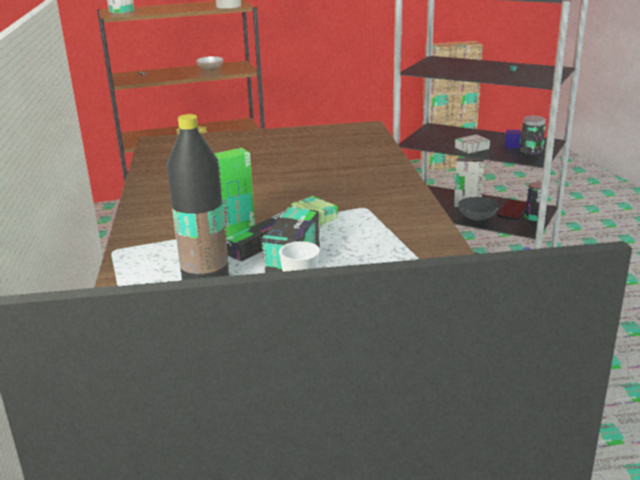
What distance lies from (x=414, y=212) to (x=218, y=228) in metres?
0.503

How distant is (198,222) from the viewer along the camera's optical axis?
4.099 ft

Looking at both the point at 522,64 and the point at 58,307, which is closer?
the point at 58,307

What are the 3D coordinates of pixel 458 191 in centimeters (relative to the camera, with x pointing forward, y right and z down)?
(259.0, 48.9, -17.1)

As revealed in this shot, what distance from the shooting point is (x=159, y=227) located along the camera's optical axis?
156.9 centimetres

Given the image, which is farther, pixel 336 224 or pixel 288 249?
pixel 336 224

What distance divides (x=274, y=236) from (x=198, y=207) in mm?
159

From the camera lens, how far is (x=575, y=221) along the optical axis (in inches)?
143.38

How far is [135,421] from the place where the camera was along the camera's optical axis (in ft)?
2.881

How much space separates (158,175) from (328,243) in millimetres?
590

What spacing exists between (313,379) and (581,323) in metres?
0.336

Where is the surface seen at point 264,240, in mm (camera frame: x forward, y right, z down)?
(1325, -100, 1)

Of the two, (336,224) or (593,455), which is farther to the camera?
(336,224)

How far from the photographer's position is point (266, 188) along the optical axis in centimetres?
174.9

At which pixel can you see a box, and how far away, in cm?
[288,233], 133.5 cm

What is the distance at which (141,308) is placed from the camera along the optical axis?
812mm

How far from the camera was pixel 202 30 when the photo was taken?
12.524 ft

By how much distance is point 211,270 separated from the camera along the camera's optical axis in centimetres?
129.5
